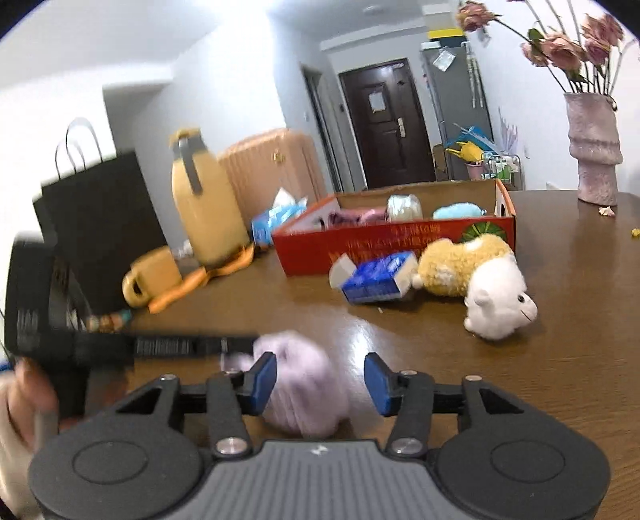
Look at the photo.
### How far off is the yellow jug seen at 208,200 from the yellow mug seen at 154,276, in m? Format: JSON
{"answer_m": 0.202}

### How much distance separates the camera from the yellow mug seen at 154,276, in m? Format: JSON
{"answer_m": 0.529}

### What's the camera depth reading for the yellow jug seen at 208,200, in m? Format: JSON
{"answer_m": 0.598}

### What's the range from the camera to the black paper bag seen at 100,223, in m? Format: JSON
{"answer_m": 0.480}

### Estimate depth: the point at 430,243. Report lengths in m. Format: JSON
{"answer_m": 0.324}

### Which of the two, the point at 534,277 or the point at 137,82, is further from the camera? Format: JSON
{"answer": "point at 137,82"}

